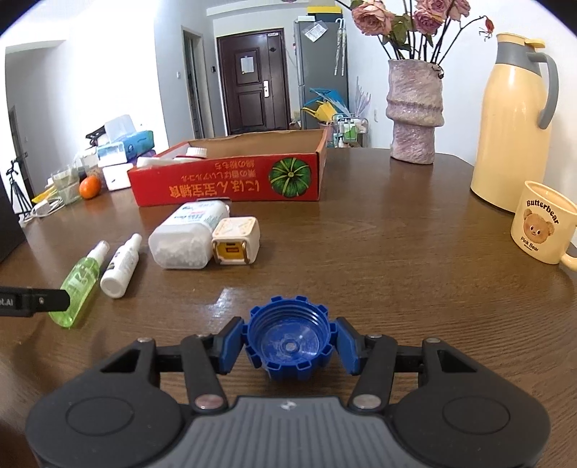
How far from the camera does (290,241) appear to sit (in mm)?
293

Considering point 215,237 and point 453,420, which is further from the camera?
point 215,237

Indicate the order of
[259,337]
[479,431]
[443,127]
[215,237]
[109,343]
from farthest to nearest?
[443,127] → [215,237] → [109,343] → [259,337] → [479,431]

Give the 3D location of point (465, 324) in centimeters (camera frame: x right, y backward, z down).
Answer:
(14.1, -17.8, 5.2)

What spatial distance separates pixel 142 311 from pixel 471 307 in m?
0.29

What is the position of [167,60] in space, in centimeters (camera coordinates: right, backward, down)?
(-138.7, -219.1, -227.6)

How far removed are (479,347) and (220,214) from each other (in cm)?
27.9

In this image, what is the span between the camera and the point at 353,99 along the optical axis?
2.26 m

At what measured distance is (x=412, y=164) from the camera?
52.5 cm

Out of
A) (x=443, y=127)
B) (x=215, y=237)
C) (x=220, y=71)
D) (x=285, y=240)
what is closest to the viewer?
(x=215, y=237)

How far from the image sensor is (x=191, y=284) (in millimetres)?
244

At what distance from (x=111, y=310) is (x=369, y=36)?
2219 millimetres

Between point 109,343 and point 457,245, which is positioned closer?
point 109,343

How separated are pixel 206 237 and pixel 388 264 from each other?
0.18 metres

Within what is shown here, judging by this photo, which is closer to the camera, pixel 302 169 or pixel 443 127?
pixel 302 169

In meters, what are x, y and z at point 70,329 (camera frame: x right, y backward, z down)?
(-0.218, -0.195, 0.070)

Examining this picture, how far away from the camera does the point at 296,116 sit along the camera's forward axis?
4127 millimetres

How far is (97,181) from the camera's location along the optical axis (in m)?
0.54

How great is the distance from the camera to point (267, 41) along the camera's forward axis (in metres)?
3.44

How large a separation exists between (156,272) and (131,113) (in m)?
3.04

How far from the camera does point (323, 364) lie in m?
0.12

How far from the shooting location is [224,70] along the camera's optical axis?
3.76 metres

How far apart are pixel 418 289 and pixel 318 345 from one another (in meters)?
0.13
